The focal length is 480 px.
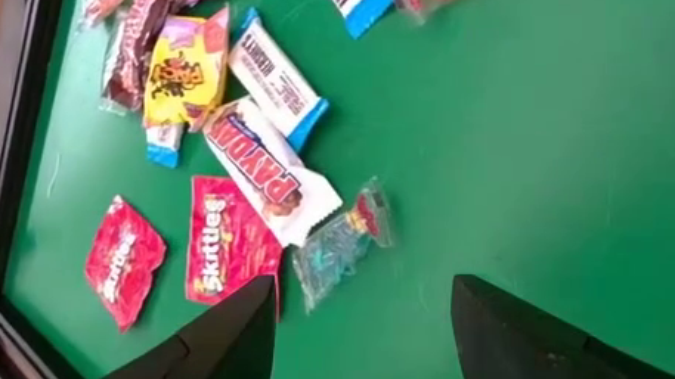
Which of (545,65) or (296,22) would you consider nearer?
(545,65)

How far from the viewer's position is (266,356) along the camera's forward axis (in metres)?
0.092

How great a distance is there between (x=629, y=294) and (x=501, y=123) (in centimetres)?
8.8

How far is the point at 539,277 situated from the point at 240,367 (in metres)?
0.176

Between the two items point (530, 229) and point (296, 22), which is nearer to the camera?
point (530, 229)

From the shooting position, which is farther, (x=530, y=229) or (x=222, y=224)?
(x=222, y=224)

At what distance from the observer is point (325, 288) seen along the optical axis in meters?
0.258

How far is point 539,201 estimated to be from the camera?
0.707 feet

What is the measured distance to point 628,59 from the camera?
202 millimetres

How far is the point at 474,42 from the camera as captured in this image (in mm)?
232

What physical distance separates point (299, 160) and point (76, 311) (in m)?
0.264

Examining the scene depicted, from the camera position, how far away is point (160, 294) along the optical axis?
1.095ft

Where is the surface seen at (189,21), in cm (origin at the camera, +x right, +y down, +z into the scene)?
(-9.4, -10.7, 30.3)

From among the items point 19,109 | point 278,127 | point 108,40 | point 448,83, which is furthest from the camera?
point 19,109

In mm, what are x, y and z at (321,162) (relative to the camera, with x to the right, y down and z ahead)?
(-10, -15, 271)

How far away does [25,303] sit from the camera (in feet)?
1.402

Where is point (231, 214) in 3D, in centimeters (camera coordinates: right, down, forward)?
(-6.6, 1.6, 29.2)

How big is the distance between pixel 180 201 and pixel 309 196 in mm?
115

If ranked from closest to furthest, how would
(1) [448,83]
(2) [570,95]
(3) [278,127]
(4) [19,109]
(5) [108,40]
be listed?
(2) [570,95], (1) [448,83], (3) [278,127], (5) [108,40], (4) [19,109]

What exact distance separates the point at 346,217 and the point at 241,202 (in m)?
0.079

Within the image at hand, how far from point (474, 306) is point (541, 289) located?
0.461 feet

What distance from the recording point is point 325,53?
272 millimetres

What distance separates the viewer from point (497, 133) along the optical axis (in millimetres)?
226
